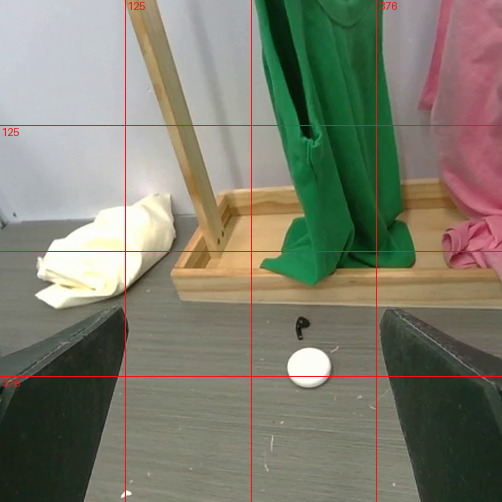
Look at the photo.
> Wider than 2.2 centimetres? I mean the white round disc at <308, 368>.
yes
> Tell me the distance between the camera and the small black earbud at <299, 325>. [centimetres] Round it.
Approximately 57 centimetres.
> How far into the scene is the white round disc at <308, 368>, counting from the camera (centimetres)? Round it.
The white round disc at <308, 368> sits about 50 centimetres away.
